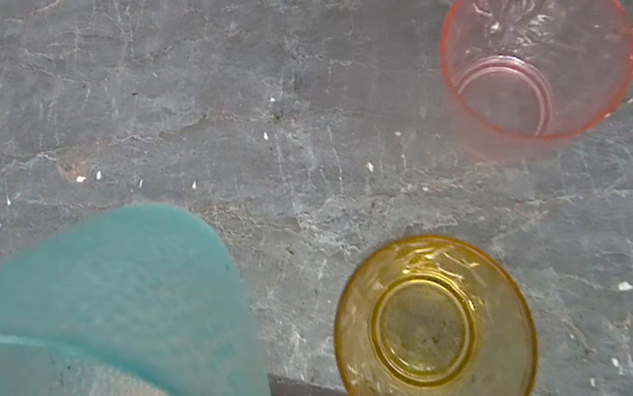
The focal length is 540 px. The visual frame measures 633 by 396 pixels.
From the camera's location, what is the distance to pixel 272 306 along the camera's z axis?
338mm

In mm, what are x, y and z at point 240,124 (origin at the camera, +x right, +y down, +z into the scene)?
(-54, -48, 360)

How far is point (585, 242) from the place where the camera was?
0.321m

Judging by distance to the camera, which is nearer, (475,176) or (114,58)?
(475,176)

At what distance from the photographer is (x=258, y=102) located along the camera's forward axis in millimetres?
361

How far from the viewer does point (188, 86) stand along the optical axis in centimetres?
37.0

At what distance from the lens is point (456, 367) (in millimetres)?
315

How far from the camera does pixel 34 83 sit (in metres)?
0.389

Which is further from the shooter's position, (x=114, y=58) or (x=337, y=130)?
(x=114, y=58)

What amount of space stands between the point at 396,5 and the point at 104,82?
8.50 inches

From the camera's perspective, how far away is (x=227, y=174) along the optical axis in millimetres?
356

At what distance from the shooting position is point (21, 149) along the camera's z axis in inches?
15.02

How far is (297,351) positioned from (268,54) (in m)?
0.184

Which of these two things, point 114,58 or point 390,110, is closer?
point 390,110

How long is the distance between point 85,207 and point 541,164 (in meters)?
0.299

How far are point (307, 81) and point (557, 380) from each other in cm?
22.2

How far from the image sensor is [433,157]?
1.114 feet

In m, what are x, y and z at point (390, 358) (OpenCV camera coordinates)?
(0.041, 0.086, 0.321)

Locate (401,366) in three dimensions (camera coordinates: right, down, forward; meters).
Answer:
(0.047, 0.090, 0.321)

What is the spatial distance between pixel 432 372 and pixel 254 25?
0.790ft

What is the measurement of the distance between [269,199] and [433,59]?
13.8 centimetres
